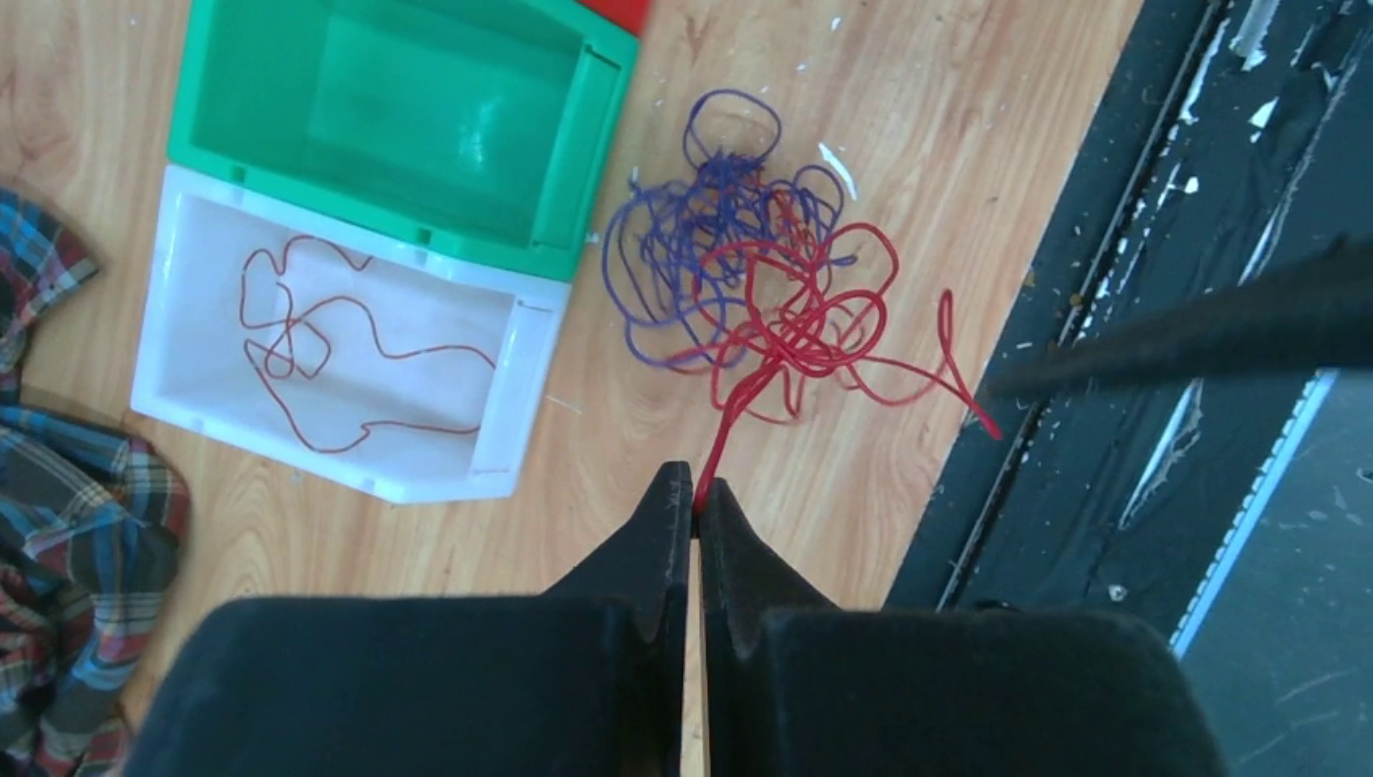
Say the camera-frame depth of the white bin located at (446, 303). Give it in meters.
0.391 meters or so.
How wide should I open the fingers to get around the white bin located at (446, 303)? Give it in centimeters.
11.9 centimeters, roughly.
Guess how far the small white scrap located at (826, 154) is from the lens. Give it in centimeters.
36.1 centimeters, roughly.
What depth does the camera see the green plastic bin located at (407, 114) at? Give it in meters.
I'd say 0.373 meters.
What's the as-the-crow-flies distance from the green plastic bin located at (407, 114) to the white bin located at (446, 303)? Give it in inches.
I get 4.0 inches.
